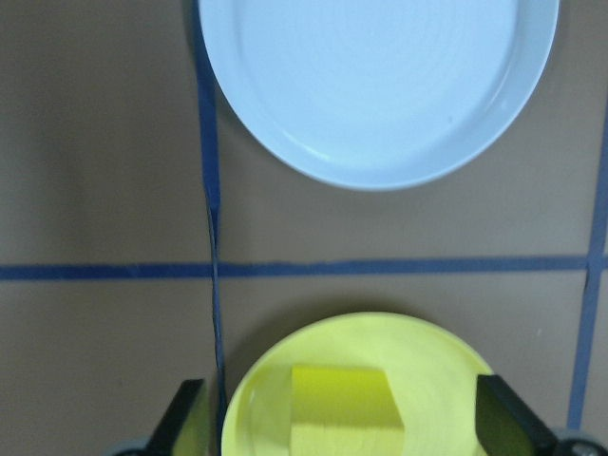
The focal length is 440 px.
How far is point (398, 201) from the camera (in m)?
0.268
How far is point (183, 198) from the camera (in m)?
0.266
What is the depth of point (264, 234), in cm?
27.1
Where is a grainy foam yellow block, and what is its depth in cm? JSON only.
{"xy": [345, 413], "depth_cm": 24.9}
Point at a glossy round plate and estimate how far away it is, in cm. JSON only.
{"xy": [372, 95], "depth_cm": 25.4}
